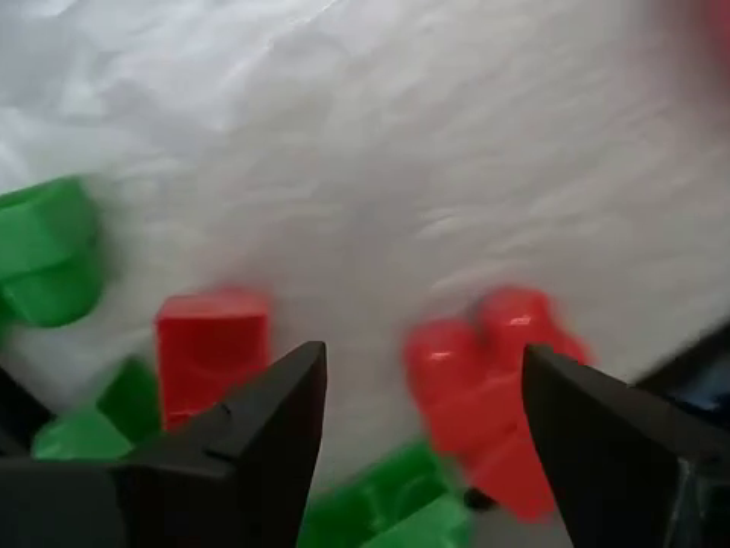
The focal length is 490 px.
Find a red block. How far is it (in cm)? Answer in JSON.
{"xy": [212, 324], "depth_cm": 15.0}
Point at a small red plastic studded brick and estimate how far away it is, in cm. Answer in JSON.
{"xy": [461, 358], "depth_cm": 17.5}
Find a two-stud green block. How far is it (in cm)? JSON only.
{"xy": [96, 433], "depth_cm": 15.5}
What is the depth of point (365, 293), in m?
0.19
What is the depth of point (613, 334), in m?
0.21
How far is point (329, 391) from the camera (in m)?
0.20
